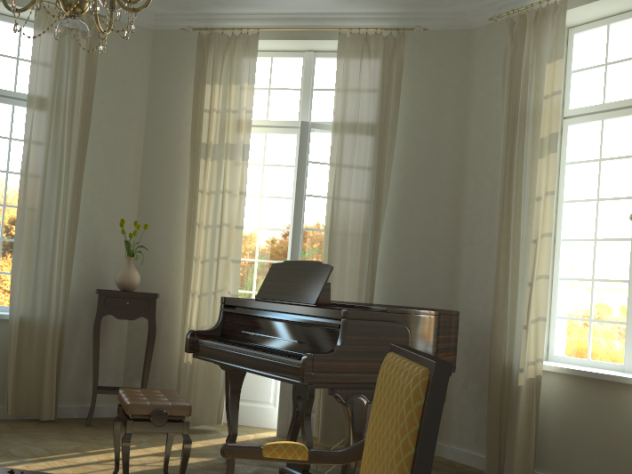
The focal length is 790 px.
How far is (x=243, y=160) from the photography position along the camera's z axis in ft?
21.9

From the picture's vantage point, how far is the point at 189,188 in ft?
22.1

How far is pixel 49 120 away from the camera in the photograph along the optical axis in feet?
21.1

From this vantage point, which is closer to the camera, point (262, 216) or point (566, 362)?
point (566, 362)

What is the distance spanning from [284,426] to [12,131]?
11.3 ft

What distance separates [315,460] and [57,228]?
4.35m

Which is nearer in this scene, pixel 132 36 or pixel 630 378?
pixel 630 378

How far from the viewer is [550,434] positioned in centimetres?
552

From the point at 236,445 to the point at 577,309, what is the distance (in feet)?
12.6

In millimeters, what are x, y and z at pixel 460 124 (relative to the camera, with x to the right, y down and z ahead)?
(1186, -918, 6554)

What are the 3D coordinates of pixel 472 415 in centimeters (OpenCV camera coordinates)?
(121, 138, 614)

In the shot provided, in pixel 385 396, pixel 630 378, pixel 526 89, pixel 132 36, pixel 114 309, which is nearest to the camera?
pixel 385 396

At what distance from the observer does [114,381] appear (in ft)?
22.5

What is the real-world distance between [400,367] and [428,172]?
4.34 metres

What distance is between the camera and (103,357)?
22.4ft

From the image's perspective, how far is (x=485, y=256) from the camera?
244 inches

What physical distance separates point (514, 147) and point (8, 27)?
14.2 ft

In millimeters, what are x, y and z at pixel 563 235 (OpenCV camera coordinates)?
(1851, -12, 6010)

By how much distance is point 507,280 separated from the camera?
19.0 ft

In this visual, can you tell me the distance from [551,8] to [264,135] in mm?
2694

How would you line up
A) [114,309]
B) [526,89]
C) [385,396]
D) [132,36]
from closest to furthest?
[385,396] < [526,89] < [114,309] < [132,36]

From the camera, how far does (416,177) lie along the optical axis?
259 inches

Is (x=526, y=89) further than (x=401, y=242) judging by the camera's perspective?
No
